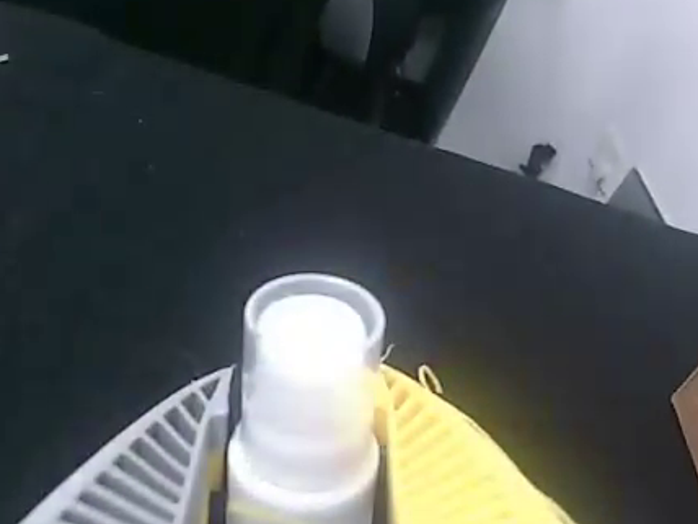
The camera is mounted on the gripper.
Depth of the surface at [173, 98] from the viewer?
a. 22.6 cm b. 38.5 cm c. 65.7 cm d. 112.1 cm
b
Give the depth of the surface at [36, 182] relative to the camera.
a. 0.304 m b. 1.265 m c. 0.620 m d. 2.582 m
a
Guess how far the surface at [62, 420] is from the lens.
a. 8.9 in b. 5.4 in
a
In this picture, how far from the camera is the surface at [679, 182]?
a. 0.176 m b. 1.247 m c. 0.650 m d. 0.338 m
b
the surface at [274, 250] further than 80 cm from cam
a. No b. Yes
a
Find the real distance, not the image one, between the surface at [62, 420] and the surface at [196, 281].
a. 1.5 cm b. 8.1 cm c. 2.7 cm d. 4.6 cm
b
